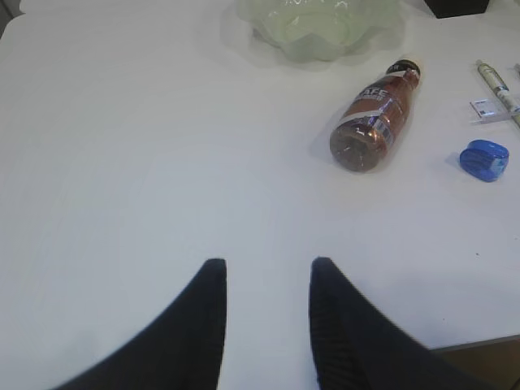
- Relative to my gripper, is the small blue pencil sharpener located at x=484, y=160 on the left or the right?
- Right.
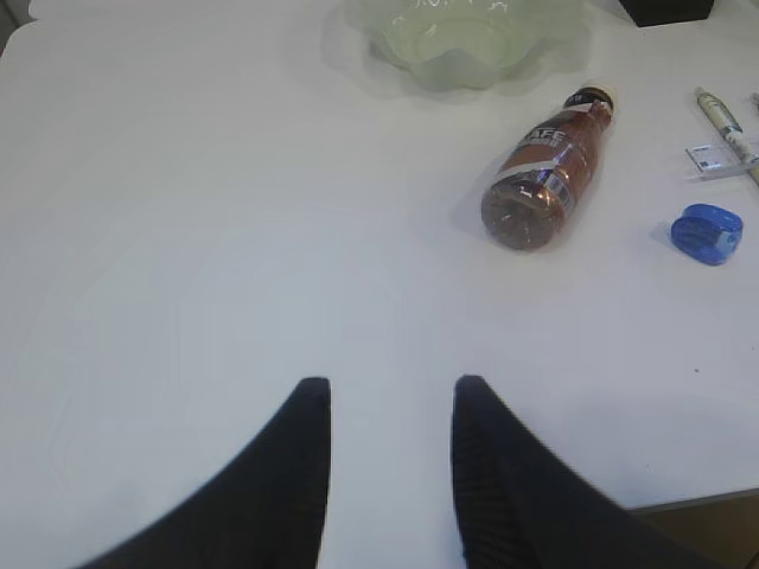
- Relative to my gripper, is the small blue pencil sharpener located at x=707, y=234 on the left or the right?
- Right.
